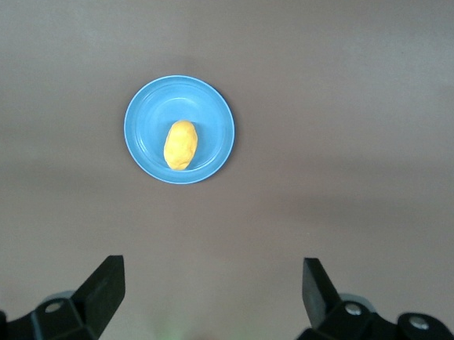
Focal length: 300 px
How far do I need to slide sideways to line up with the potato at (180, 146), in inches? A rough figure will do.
3 in to the left to line up with the potato at (180, 146).
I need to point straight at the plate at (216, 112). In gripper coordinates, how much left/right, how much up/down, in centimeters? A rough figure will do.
In the gripper's own frame, pointing the fingers straight at the plate at (216, 112) calls for a shift of 2 cm to the left and 9 cm up.
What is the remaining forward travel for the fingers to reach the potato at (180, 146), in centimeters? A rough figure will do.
Still 36 cm.
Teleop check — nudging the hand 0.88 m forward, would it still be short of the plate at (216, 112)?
no
